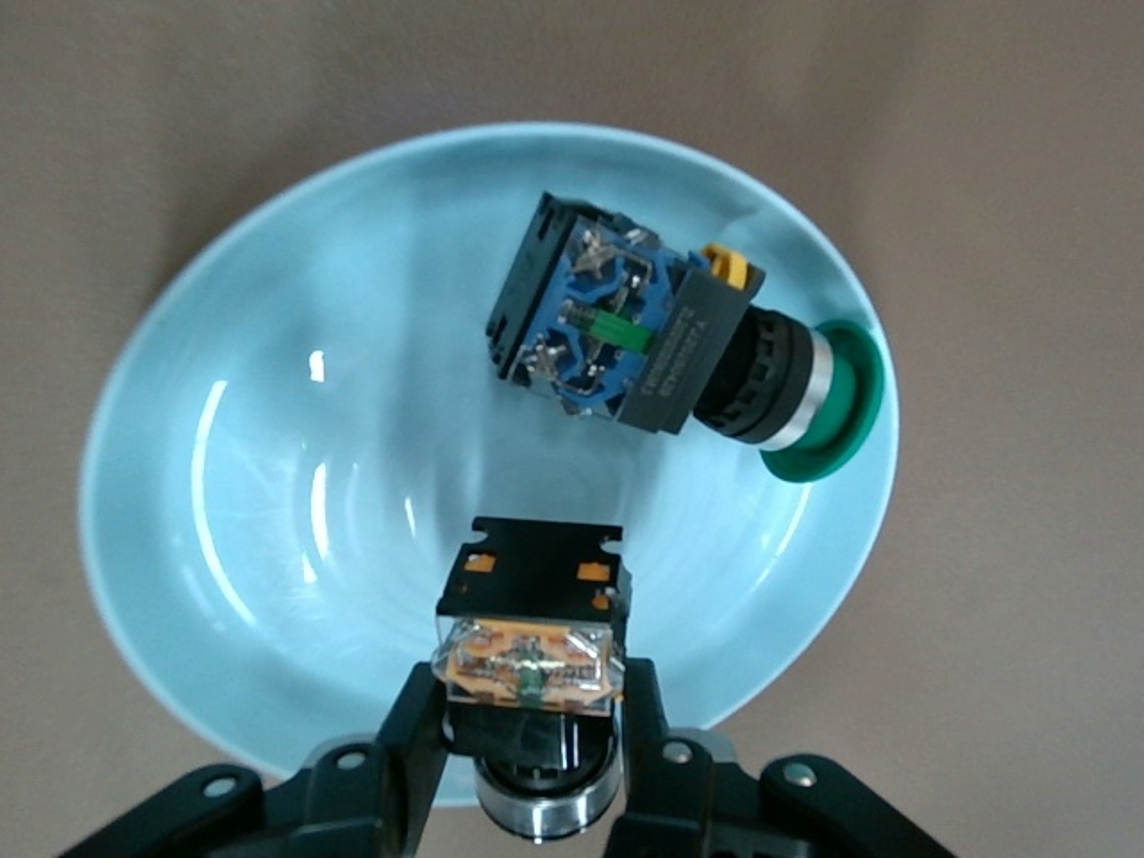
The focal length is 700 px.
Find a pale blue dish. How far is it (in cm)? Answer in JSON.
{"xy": [231, 465], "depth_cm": 15.1}
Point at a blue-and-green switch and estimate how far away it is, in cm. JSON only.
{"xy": [671, 349], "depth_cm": 12.9}
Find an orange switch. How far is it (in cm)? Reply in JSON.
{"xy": [531, 660], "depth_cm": 13.2}
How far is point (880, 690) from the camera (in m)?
0.257
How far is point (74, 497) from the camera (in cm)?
15.1
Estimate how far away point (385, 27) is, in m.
0.122
